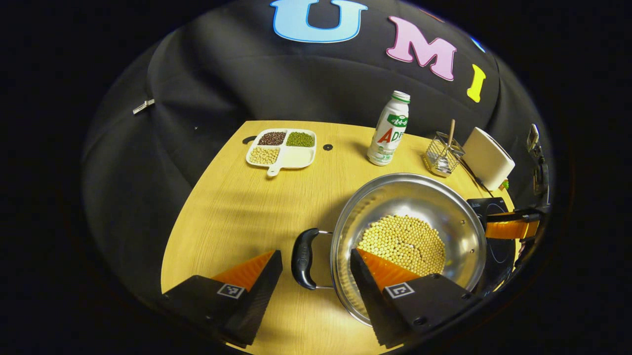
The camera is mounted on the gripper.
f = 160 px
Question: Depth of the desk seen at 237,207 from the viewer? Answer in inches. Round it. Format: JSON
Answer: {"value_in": 10}

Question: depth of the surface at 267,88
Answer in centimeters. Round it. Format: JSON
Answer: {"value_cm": 44}

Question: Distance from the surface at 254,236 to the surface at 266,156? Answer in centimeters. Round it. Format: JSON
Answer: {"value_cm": 21}

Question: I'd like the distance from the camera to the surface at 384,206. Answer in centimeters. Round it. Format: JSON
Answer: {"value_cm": 26}

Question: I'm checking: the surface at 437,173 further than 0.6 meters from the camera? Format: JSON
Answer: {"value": false}

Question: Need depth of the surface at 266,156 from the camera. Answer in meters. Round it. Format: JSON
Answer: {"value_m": 0.35}

